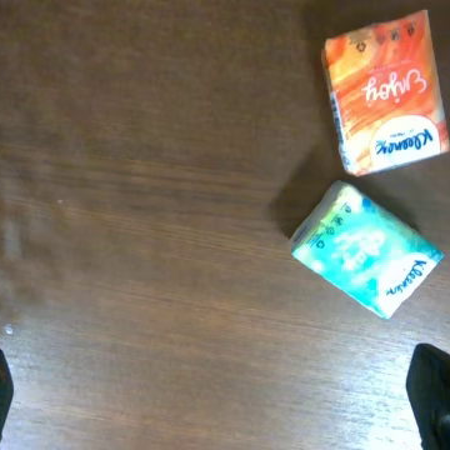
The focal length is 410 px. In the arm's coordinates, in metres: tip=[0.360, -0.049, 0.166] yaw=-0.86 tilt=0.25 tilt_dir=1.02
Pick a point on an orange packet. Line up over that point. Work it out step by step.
Orange packet: pixel (379, 63)
Where the gripper would land: (232, 219)
Gap right in the picture ≈ 0.076 m
Gap up in the picture ≈ 0.091 m
Picture right, in the arm's axes = (cos(yaw), sin(yaw)) = (cos(-0.86), sin(-0.86)) = (0.652, -0.758)
Picture up, in the arm's axes = (-sin(yaw), cos(yaw)) = (0.758, 0.652)
Move = gap right × picture right + gap up × picture up = 0.076 × (0.652, -0.758) + 0.091 × (0.758, 0.652) = (0.119, 0.002) m
Goal = tip + move = (0.360, -0.049) + (0.119, 0.002) = (0.479, -0.047) m
Distance to move = √(0.119² + 0.002²) = 0.119 m
Lined up already (within 0.02 m)? 0.119 ≥ 0.02, so no
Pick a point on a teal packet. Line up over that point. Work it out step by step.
Teal packet: pixel (354, 244)
Where the gripper would land: (232, 219)
Gap right in the picture ≈ 0.071 m
Gap up in the picture ≈ -0.007 m
Picture right, in the arm's axes = (cos(yaw), sin(yaw)) = (cos(-0.86), sin(-0.86)) = (0.652, -0.758)
Picture up, in the arm's axes = (-sin(yaw), cos(yaw)) = (0.758, 0.652)
Move = gap right × picture right + gap up × picture up = 0.071 × (0.652, -0.758) + (-0.007) × (0.758, 0.652) = (0.041, -0.058) m
Goal = tip + move = (0.360, -0.049) + (0.041, -0.058) = (0.401, -0.107) m
Distance to move = √(0.041² + (-0.058)²) = 0.071 m
Lined up already (within 0.02 m)? 0.071 ≥ 0.02, so no
